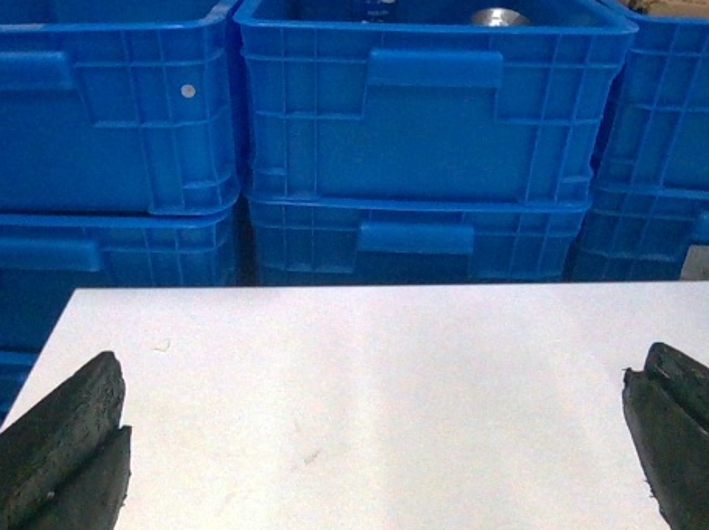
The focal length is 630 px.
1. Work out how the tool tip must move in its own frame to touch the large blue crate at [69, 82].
7.8 inches to the left / 3.1 inches down / 14.8 inches forward.
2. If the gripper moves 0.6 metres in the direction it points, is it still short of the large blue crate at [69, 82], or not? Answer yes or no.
No.
